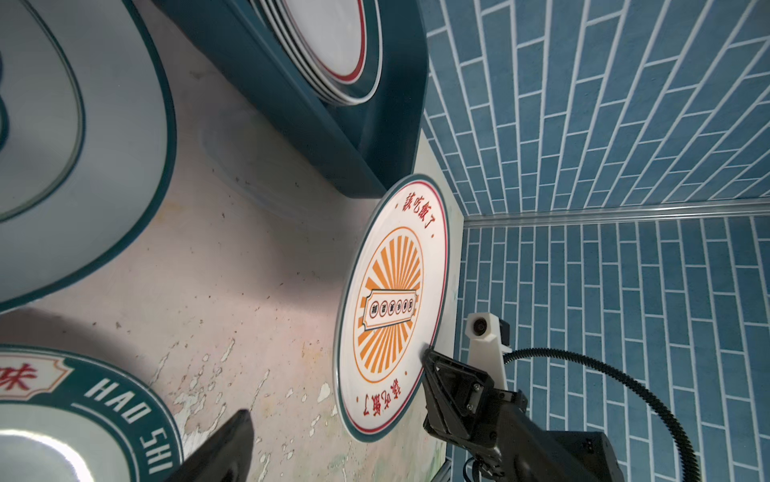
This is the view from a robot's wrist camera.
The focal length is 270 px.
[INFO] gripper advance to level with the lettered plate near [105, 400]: 3.4 centimeters
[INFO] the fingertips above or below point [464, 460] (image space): above
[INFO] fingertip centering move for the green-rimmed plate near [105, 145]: 14.1 centimeters left / 7.6 centimeters up
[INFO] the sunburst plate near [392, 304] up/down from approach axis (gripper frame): 2.9 centimeters down
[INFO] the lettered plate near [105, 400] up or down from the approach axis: down
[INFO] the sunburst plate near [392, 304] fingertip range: 11.1 centimeters
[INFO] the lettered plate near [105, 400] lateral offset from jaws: 13.7 centimeters left
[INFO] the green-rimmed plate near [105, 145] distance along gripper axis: 9.5 centimeters
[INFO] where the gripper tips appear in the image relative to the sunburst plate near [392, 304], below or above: below
